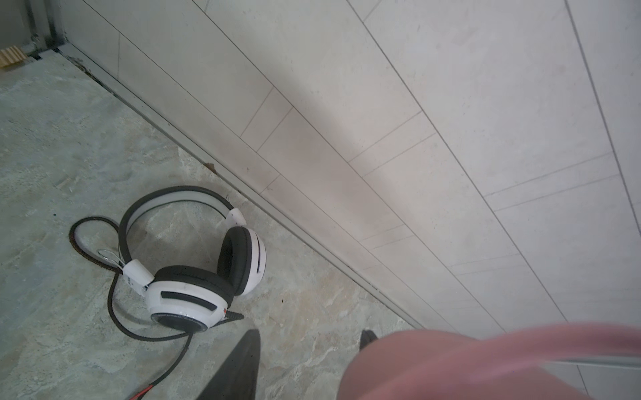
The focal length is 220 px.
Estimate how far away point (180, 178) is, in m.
0.390
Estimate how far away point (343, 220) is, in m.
0.496
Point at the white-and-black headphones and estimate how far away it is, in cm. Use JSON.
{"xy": [188, 295], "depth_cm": 25.9}
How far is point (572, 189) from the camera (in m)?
0.304
